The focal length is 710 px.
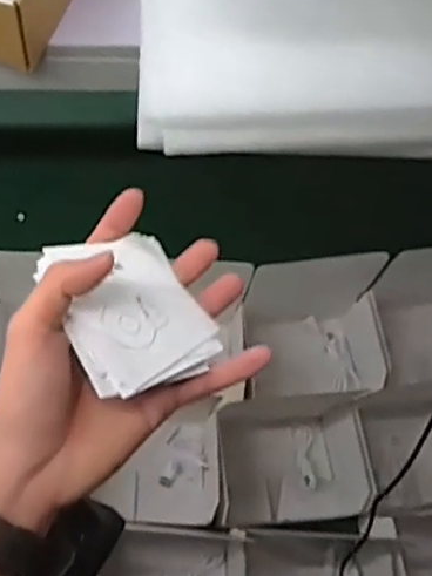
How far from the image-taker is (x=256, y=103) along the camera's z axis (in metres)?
0.46

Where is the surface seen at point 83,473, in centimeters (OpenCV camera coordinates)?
(-7.1, 9.7, 37.4)

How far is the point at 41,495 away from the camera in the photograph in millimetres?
364

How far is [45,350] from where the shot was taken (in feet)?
1.16

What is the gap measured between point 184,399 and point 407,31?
0.918 ft

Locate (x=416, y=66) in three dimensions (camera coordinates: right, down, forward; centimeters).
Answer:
(12.7, -14.4, 47.0)

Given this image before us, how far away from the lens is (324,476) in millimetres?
876

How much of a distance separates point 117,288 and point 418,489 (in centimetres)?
58.8

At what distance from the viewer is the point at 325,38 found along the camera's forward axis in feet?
1.54

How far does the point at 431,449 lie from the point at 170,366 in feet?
1.86

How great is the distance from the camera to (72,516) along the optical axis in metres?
0.39

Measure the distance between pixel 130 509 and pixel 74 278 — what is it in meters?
0.54

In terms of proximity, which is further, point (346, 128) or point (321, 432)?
point (321, 432)

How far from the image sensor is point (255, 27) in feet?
1.52

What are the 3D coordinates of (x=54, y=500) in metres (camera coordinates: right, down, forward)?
(-0.085, 0.110, 0.368)

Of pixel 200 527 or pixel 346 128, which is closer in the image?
pixel 346 128

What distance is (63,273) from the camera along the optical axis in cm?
35.7

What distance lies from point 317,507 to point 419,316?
0.27 metres

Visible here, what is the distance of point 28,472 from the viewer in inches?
14.08

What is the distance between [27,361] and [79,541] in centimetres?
11.0
